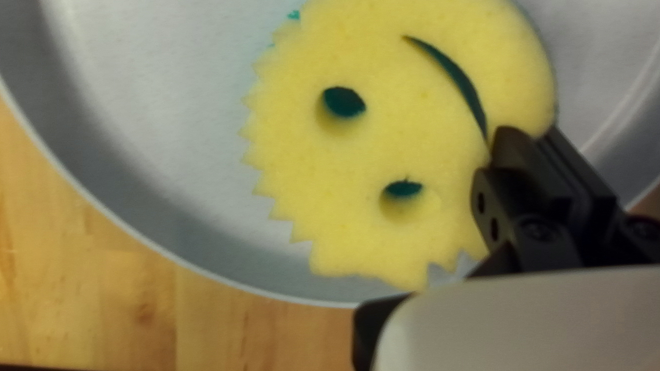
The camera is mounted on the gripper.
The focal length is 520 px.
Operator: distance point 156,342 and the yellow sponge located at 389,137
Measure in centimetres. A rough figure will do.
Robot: Approx. 17 cm.
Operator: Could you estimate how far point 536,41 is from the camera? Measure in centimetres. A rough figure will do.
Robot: Approx. 14 cm.
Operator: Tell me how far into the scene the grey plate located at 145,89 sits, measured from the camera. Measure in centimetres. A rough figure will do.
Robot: Approx. 19 cm.
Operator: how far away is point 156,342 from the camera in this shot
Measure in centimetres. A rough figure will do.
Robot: Approx. 25 cm.
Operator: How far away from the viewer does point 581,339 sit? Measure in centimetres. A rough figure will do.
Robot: Approx. 7 cm.
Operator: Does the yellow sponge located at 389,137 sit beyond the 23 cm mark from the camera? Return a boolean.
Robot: False
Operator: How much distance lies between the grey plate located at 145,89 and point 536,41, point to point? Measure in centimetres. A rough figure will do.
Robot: Approx. 13 cm.
